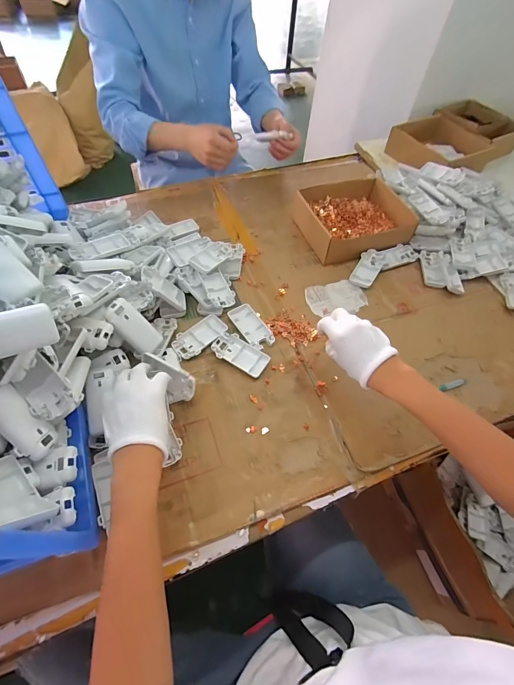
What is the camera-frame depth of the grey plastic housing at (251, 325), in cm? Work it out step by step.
Edges: (239, 305), (269, 345)
Actual size across the line of sight ~ 8.9 cm
Size in the image = sqrt((269 - 239)**2 + (345 - 305)**2) = 50 px
Focal length ~ 340 px
Depth = focal length * actual size / size in the image = 340 * 8.9 / 50 = 60.5 cm
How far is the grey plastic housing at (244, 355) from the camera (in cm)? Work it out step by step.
Edges: (216, 340), (264, 370)
Actual size across the line of sight ~ 9.7 cm
Size in the image = sqrt((264 - 216)**2 + (370 - 340)**2) = 57 px
Depth = focal length * actual size / size in the image = 340 * 9.7 / 57 = 57.9 cm
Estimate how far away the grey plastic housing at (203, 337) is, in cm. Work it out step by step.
Edges: (176, 352), (224, 322)
Actual size across the line of sight ~ 9.9 cm
Size in the image = sqrt((224 - 176)**2 + (352 - 322)**2) = 57 px
Depth = focal length * actual size / size in the image = 340 * 9.9 / 57 = 59.1 cm
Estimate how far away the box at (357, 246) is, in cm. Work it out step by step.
Edges: (300, 232), (405, 203)
Actual size across the line of sight ~ 24.2 cm
Size in the image = sqrt((405 - 300)**2 + (232 - 203)**2) = 109 px
Depth = focal length * actual size / size in the image = 340 * 24.2 / 109 = 75.5 cm
